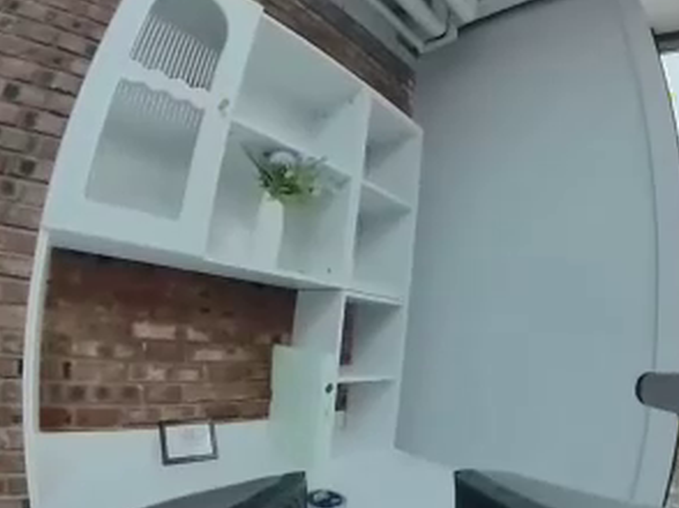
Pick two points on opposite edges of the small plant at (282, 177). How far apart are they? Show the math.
Real size ≈ 15.5 cm
Edges: (259, 177), (319, 177)
Apparent size = 319 − 259 = 60 px
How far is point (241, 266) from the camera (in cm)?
74.6
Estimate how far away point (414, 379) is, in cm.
153.7
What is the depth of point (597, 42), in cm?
112.6
